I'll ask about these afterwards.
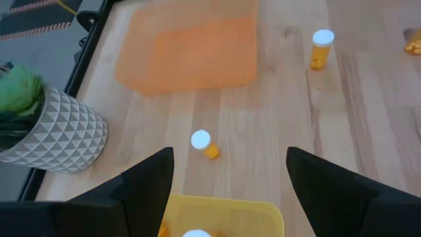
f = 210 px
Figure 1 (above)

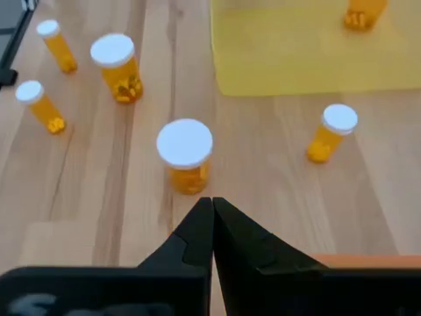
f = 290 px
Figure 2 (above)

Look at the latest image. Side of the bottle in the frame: left.
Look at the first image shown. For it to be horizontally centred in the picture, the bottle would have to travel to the left.
